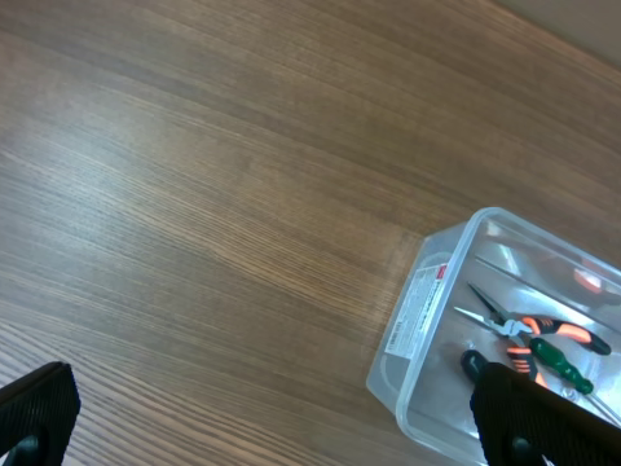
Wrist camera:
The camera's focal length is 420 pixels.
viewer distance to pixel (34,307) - 33.8 cm
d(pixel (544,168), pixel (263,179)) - 30.2 cm
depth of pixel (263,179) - 39.5 cm
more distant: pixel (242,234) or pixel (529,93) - pixel (529,93)
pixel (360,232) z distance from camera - 41.0 cm
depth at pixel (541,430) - 7.5 cm
